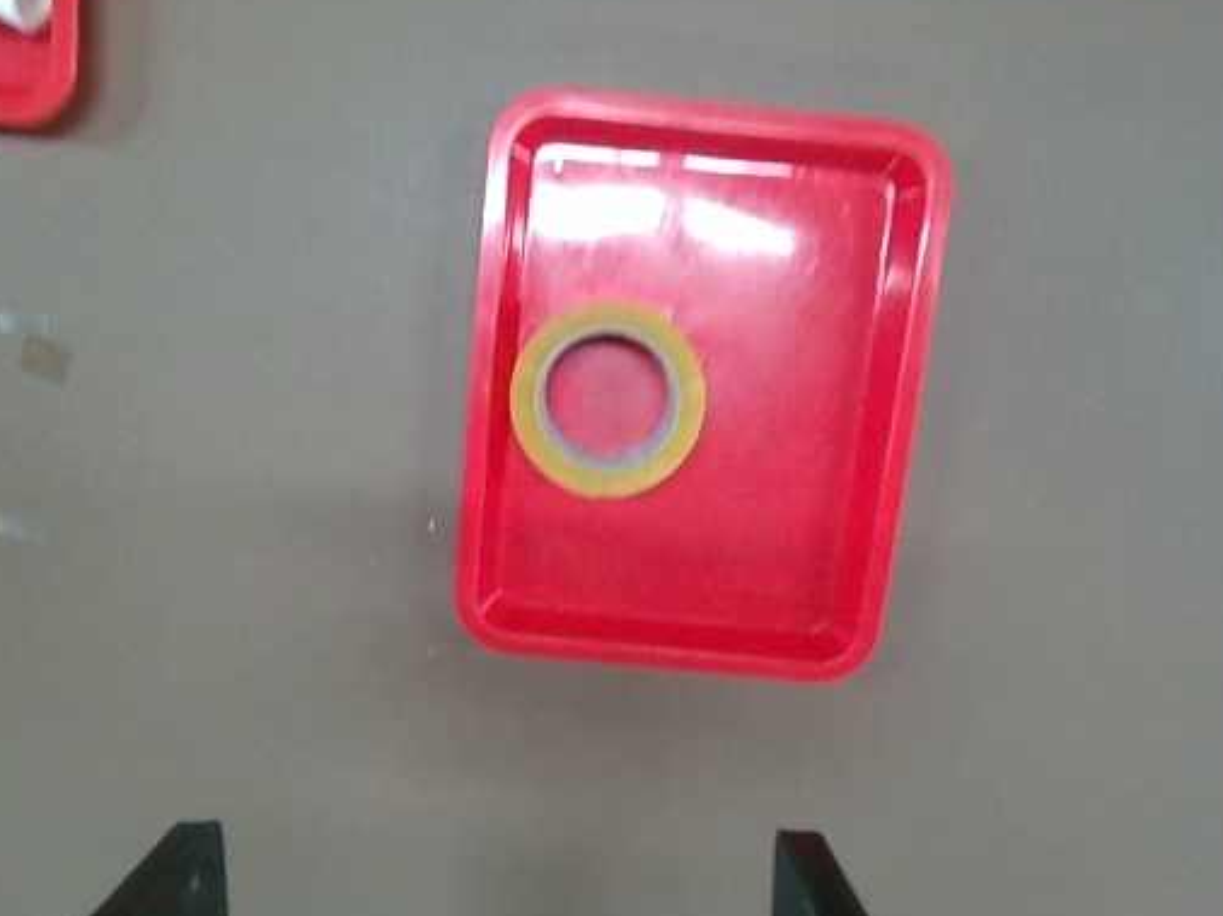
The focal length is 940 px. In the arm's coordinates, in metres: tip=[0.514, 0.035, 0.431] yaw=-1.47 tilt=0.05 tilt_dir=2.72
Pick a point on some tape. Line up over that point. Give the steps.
Tape: pixel (598, 477)
Spot straight below the gripper: (561, 497)
Gap right in the image ≈ 0.022 m
Gap up in the image ≈ 0.019 m
Image right, in the arm's axes = (cos(yaw), sin(yaw)) = (cos(-1.47), sin(-1.47)) = (0.101, -0.995)
Image up, in the arm's axes = (-sin(yaw), cos(yaw)) = (0.995, 0.101)
Move = gap right × image right + gap up × image up = 0.022 × (0.101, -0.995) + 0.019 × (0.995, 0.101) = (0.021, -0.020) m
Goal = tip + move = (0.514, 0.035) + (0.021, -0.020) = (0.535, 0.015) m
Distance to move = √(0.021² + (-0.020)²) = 0.029 m
Lined up already (within 0.02 m)? 0.029 ≥ 0.02, so no
